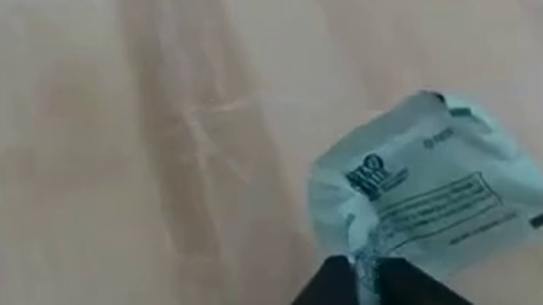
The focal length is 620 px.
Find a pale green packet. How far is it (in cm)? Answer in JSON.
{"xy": [433, 193], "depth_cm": 9.2}
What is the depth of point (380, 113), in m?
0.098
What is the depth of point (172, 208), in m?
0.091
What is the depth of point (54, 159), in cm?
9.6
